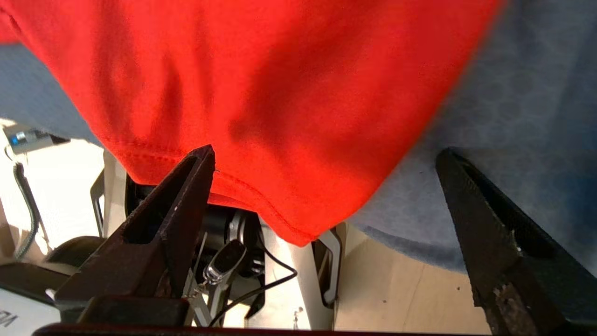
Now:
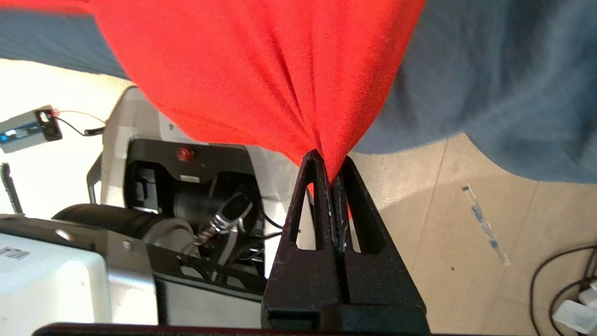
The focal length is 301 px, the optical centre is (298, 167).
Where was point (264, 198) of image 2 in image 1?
[263, 228]
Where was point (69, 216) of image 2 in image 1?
[65, 255]
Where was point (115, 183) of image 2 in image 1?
[118, 201]
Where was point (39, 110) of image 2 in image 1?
hidden
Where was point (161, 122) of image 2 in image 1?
hidden
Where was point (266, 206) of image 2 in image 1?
[265, 236]
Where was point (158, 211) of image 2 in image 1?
hidden
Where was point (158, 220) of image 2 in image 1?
hidden
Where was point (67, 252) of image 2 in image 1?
[55, 316]
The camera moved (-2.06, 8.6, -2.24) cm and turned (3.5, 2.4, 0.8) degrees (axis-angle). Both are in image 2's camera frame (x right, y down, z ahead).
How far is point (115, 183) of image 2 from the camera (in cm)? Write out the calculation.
In image 1: (118, 201)
Lens distortion: small
With the camera's turn undone = (118, 201) rotated by (-3.5, -2.4, -0.8) degrees = (99, 224)
Shift in y = 224 - 183 = 41 px
Pixels from centre = 224 - 167 = 57 px
Depth = (focal length * move down - pixels from centre * move ahead) / shift = (301 * 8.6 - 57 * (-2.24)) / 41 = (2588.6 - (-127.68)) / 41 = 2716.28 / 41 = 66.3 cm
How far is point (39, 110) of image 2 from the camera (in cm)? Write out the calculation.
In image 1: hidden, so can't triangulate
Estimated depth: about 96.9 cm
